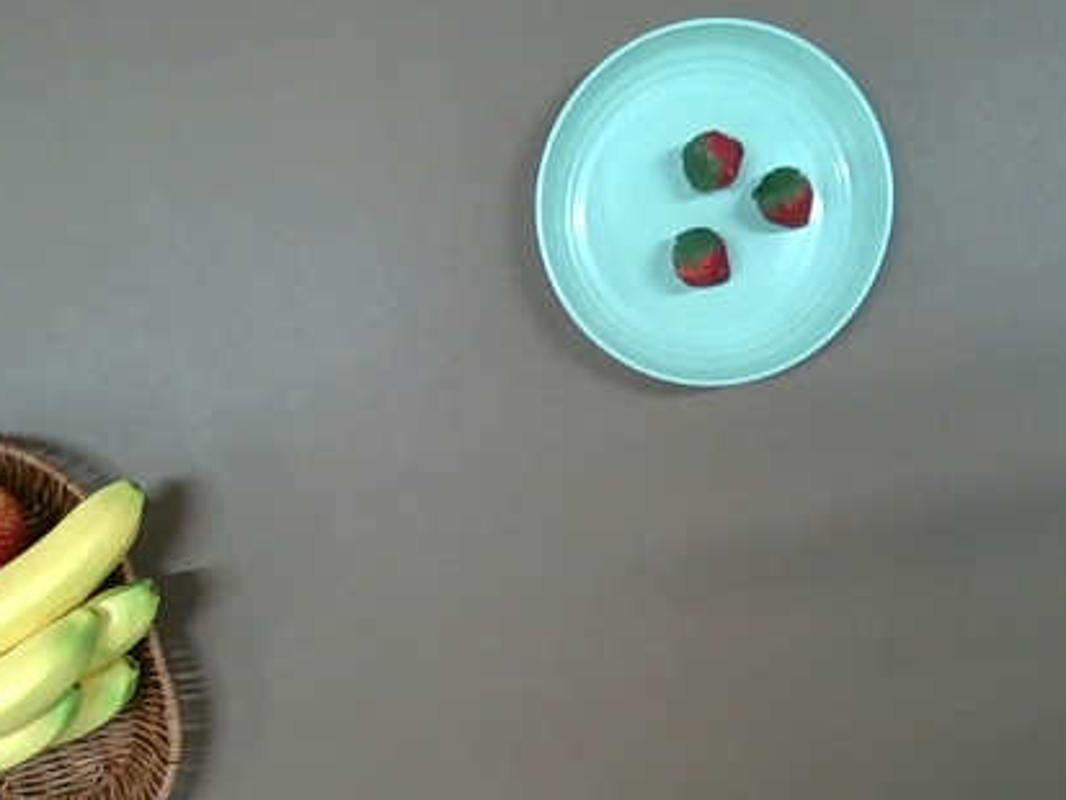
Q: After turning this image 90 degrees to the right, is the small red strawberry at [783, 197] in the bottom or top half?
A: bottom
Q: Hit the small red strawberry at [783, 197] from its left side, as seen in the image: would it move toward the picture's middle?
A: no
